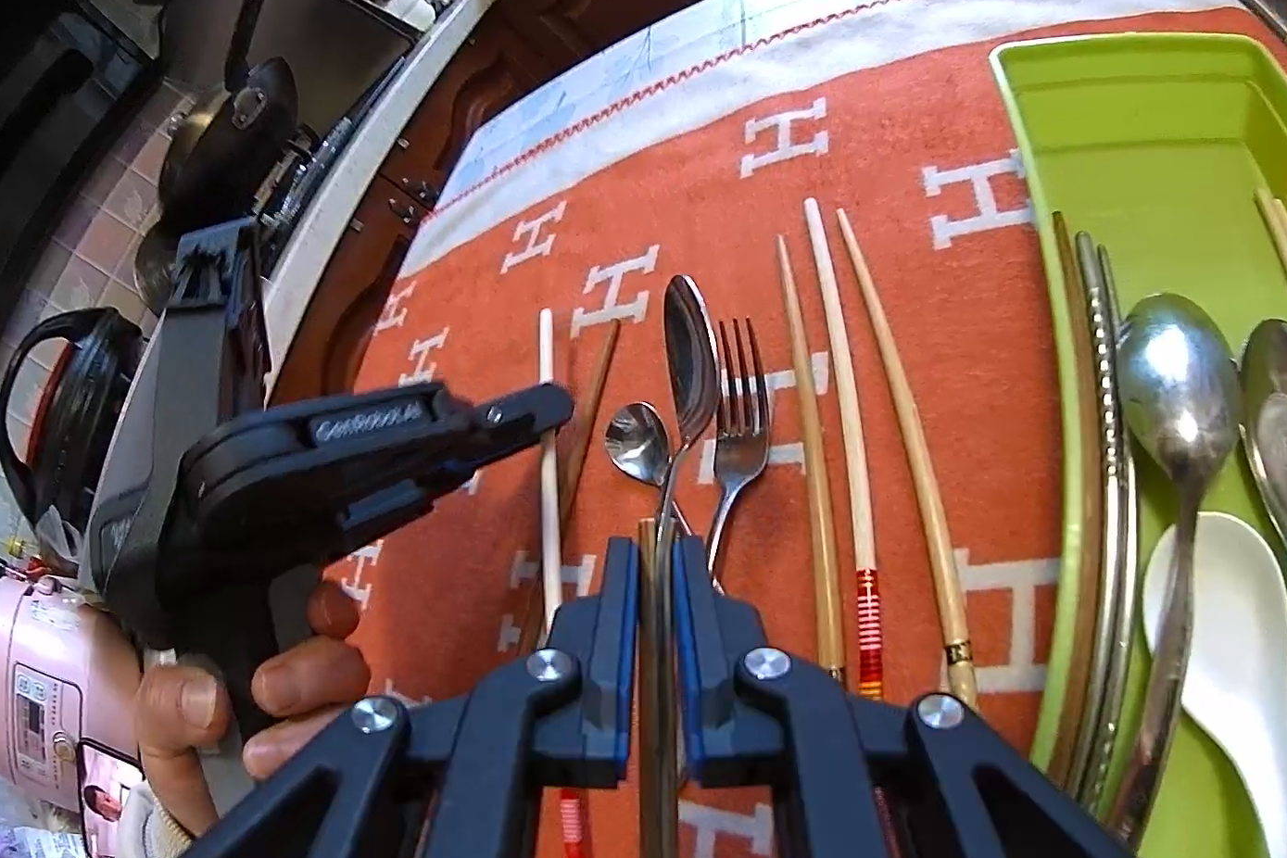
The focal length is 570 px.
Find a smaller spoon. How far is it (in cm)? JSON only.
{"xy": [637, 441], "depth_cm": 21.3}
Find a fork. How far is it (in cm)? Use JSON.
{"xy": [745, 412], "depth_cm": 19.4}
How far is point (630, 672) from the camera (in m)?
0.081
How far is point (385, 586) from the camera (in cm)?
28.9
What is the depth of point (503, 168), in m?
0.443
